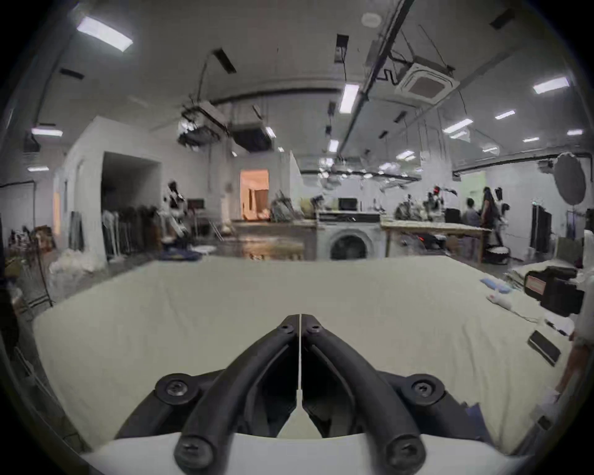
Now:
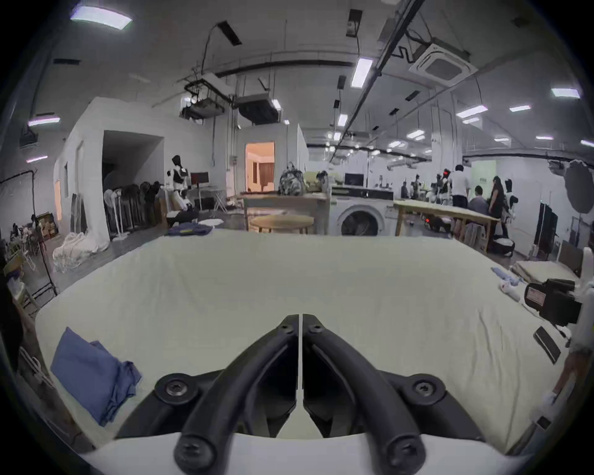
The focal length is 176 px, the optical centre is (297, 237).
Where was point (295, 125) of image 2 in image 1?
[288, 153]
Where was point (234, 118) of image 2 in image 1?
[229, 146]
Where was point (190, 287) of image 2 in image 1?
[178, 308]
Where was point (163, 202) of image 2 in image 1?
[159, 227]
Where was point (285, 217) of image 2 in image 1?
[278, 243]
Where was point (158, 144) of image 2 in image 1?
[156, 169]
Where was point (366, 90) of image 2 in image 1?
[354, 115]
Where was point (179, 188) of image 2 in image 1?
[175, 214]
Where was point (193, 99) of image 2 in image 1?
[190, 126]
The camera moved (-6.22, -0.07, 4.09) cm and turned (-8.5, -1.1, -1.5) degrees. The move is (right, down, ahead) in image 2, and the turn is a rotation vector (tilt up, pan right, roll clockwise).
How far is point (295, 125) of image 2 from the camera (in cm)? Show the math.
Match in image 1: (288, 153)
Lens distortion: too large to triangulate
Estimated depth ≈ 564.8 cm
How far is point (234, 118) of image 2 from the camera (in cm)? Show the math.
Match in image 1: (229, 146)
Lens distortion: too large to triangulate
Estimated depth ≈ 534.2 cm
